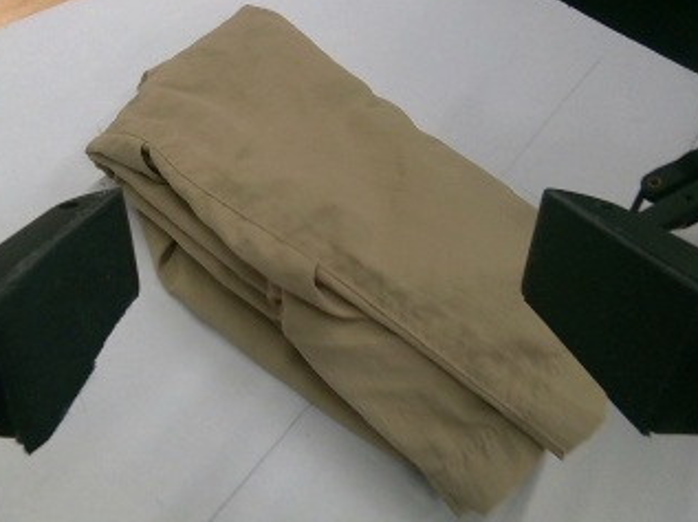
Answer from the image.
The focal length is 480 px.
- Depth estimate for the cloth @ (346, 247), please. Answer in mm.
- 183 millimeters.
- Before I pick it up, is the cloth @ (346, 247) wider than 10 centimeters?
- Yes.
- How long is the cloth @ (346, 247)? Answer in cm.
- 24.4 centimeters.
